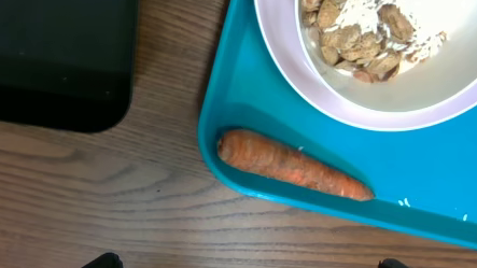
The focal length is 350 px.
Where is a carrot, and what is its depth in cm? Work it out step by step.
Pixel: (255, 154)
Endpoints: (291, 183), (301, 153)
Span in the image = √((301 − 291)² + (183 − 153)²) = 32 px
Physical span ≈ 2.1 cm
Depth = focal length × physical span ÷ span in the image = 350 × 2.1 ÷ 32 = 23.0 cm
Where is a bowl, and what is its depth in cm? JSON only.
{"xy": [406, 104], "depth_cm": 20.2}
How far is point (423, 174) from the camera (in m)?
0.270
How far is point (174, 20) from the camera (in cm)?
21.8
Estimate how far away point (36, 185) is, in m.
0.251
